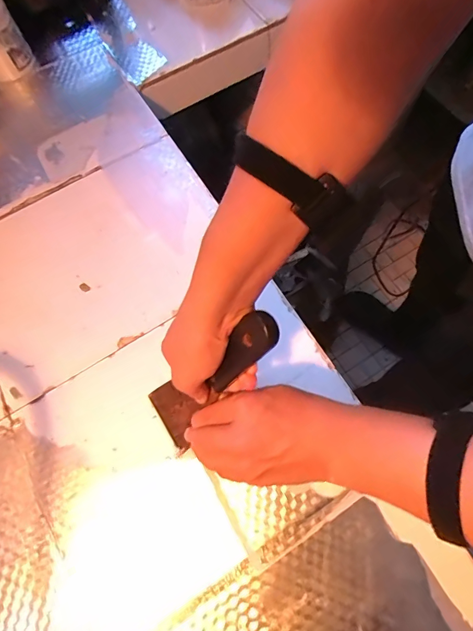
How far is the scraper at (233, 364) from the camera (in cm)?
35.0
